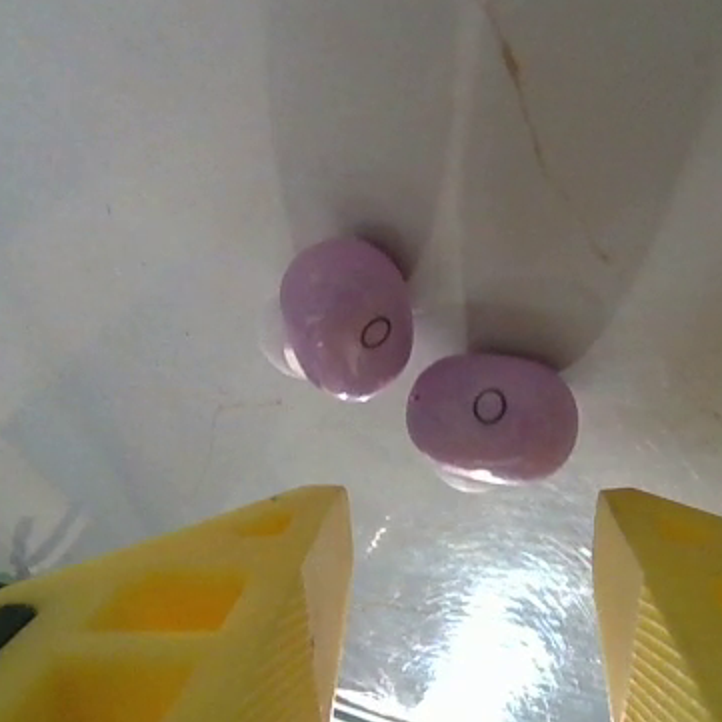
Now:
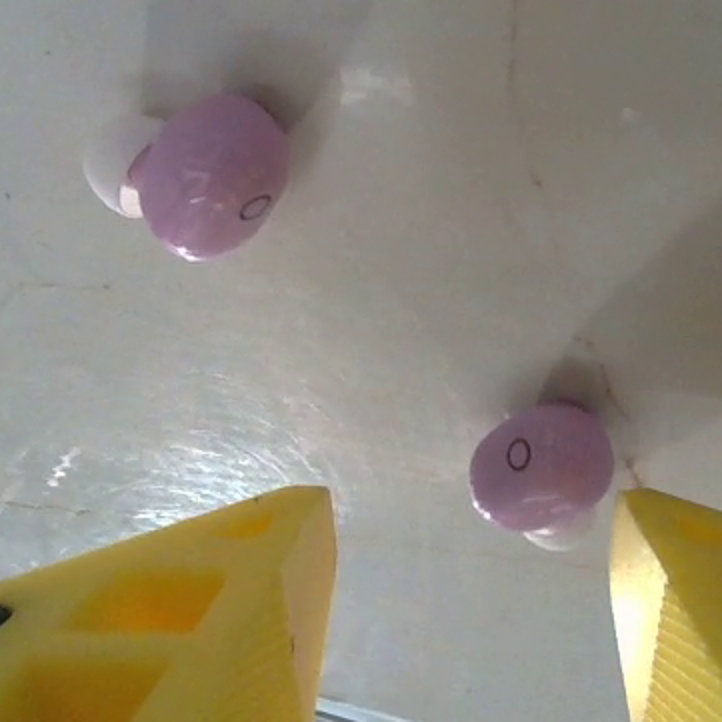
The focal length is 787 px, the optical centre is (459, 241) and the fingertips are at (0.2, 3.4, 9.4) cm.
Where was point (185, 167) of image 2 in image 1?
[306, 312]
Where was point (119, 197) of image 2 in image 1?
[283, 357]
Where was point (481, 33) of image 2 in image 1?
[502, 125]
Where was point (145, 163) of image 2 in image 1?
[284, 318]
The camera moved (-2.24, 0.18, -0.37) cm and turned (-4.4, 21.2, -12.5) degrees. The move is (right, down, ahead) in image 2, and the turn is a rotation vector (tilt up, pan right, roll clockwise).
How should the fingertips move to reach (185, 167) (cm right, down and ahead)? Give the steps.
In image 1: (306, 312)
Lens distortion: small
With the camera's turn undone = (306, 312) rotated by (4.4, -21.2, 12.5) degrees = (-41, 182)
Shift in x = -41 - 185 = -226 px
Pixels from centre = -41 - 459 = -500 px
Depth = (focal length · move right - pixels from centre · move ahead) / shift = (787 · (-2.24) - (-500) · (-0.37)) / (-226) = (-1762.88 - 185) / (-226) = -1947.88 / (-226) = 8.6 cm
Right of the camera = (x - centre x) · depth / focal length = (185 - 459) · 8.6 / 787 = -3.0 cm
Down from the camera = (y - centre y) · depth / focal length = (167 - 241) · 8.6 / 787 = -0.8 cm
Offset = (right, down, depth) - fingertips = (-3.0, -0.8, 8.6) - (0.2, 3.4, 9.4) = (-3.2, -4.2, -0.8) cm
Is that point where the fingertips would close? no
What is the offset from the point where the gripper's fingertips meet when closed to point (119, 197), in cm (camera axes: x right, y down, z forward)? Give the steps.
In image 1: (283, 357)
Lens distortion: small
With the camera's turn undone = (283, 357) rotated by (4.4, -21.2, 12.5) degrees = (-82, 227)
Shift in x = -82 - 119 = -201 px
Pixels from centre = -82 - 459 = -541 px
Depth = (focal length · move right - pixels from centre · move ahead) / shift = (787 · (-2.24) - (-541) · (-0.37)) / (-201) = (-1762.88 - 200.17) / (-201) = -1963.05 / (-201) = 9.8 cm
Right of the camera = (x - centre x) · depth / focal length = (119 - 459) · 9.8 / 787 = -4.2 cm
Down from the camera = (y - centre y) · depth / focal length = (197 - 241) · 9.8 / 787 = -0.5 cm
Offset = (right, down, depth) - fingertips = (-4.2, -0.5, 9.8) - (0.2, 3.4, 9.4) = (-4.4, -3.9, 0.4) cm
Is that point where the fingertips would close? no
